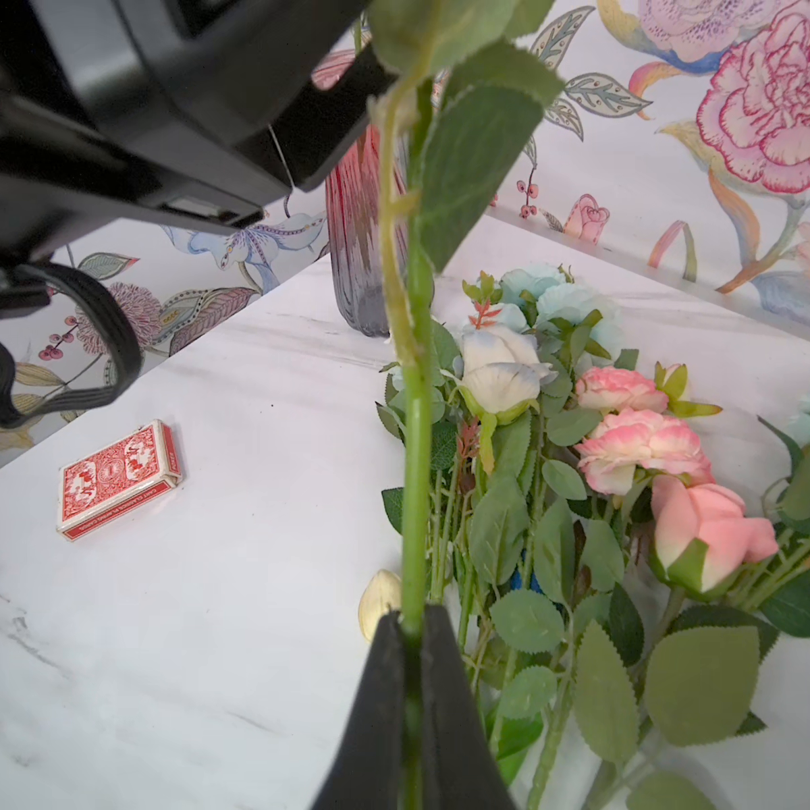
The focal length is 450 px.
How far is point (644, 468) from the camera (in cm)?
26.2
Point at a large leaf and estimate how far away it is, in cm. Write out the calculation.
Position in the image: (605, 707)
Endpoints: (574, 702), (632, 687)
Apparent span = sqrt((632 - 574)^2 + (702 - 687)^2) = 60 px
Real span: about 2.9 cm
Distance = focal length * real span / apparent span = 450 * 2.9 / 60 = 21.8 cm
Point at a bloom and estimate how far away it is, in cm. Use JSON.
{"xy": [696, 513], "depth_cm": 25.0}
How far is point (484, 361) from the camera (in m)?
0.295
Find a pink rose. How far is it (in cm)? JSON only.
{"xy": [646, 440], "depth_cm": 26.8}
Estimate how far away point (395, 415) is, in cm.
34.2
